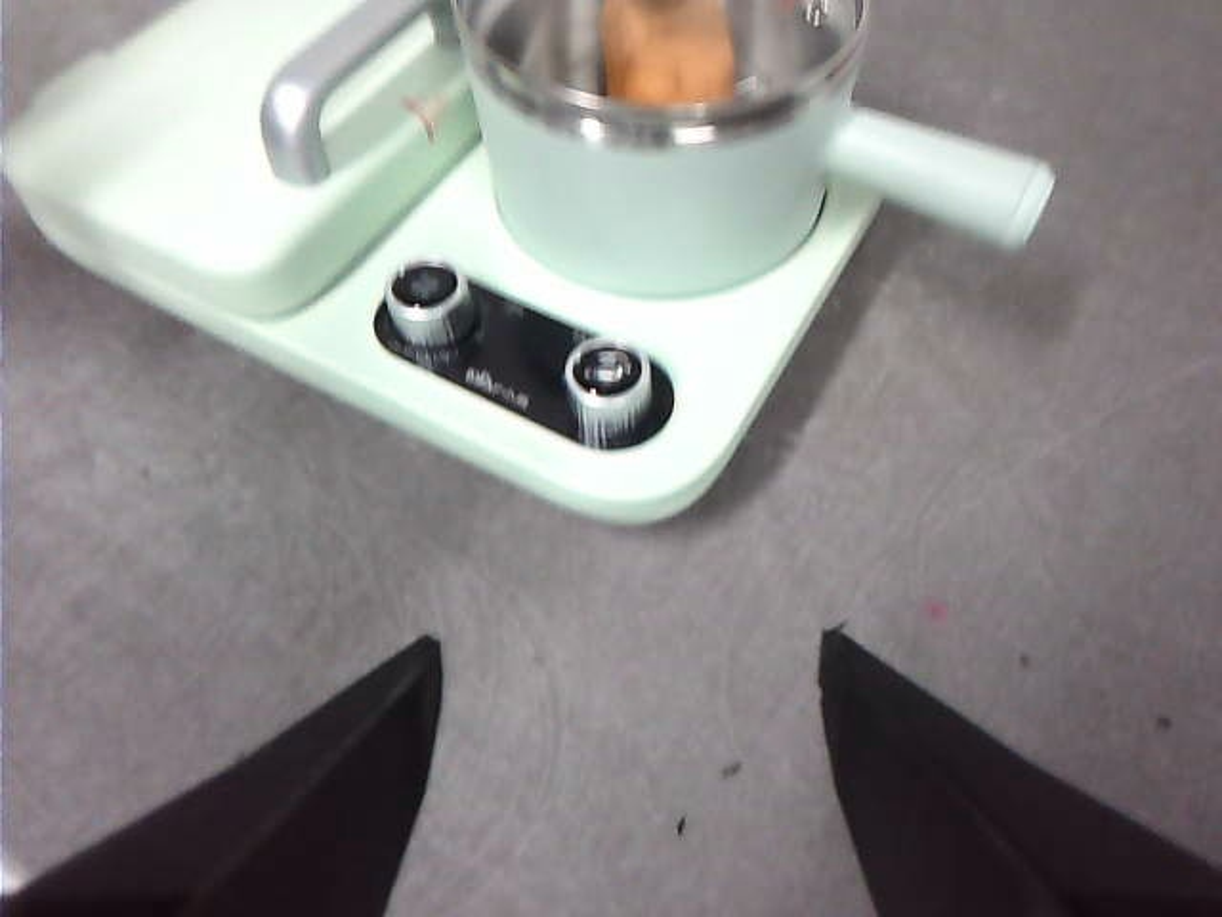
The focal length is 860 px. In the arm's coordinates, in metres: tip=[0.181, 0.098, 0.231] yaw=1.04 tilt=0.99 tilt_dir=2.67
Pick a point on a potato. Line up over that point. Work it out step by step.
Potato: at (669, 52)
Going straight down, the gripper lands at: (668, 899)
Gap right in the picture ≈ 0.008 m
Gap up in the picture ≈ 0.268 m
Picture right, in the arm's axes = (cos(yaw), sin(yaw)) = (cos(1.04), sin(1.04)) = (0.506, 0.862)
Picture up, in the arm's axes = (-sin(yaw), cos(yaw)) = (-0.862, 0.506)
Move = gap right × picture right + gap up × picture up = 0.008 × (0.506, 0.862) + 0.268 × (-0.862, 0.506) = (-0.227, 0.143) m
Goal = tip + move = (0.181, 0.098) + (-0.227, 0.143) = (-0.046, 0.241) m
Length of the move = √((-0.227)² + 0.143²) = 0.268 m
Lined up already (within 0.02 m)? 0.268 ≥ 0.02, so no
